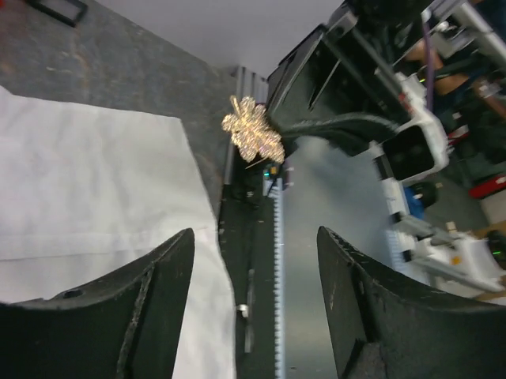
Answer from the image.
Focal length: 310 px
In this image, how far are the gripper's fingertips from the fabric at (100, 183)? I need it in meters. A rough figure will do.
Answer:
Close to 0.37 meters.
